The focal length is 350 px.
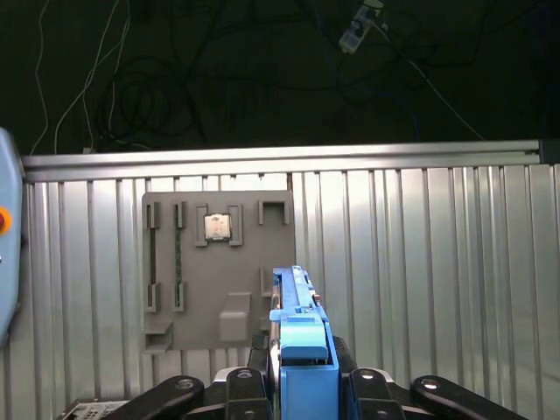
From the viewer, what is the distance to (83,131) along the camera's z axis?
1292mm

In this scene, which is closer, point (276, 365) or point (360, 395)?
point (360, 395)

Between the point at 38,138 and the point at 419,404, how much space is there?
155.6 centimetres

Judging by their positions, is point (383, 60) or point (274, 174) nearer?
point (274, 174)

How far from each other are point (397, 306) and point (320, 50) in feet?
3.721

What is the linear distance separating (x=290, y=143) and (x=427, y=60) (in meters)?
0.638

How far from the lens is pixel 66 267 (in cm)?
47.5

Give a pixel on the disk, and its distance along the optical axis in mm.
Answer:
[297, 308], 156 mm

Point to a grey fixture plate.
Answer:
(220, 280)

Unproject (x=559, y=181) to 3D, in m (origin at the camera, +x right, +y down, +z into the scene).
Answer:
(0.422, -0.050, 0.516)

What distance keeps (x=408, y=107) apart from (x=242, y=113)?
25.56 inches

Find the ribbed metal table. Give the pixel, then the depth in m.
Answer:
(420, 263), 0.503 m

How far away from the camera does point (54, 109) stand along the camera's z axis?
50.83 inches

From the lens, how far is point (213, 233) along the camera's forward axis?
46.6cm

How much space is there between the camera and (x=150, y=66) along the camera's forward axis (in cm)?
130.1

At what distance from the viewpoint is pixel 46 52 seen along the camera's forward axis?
1.296 m

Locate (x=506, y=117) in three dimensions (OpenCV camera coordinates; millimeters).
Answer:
(912, -391, 1380)

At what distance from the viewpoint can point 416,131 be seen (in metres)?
1.360

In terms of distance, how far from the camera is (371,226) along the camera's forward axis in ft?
1.639

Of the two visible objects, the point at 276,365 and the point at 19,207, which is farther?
the point at 19,207
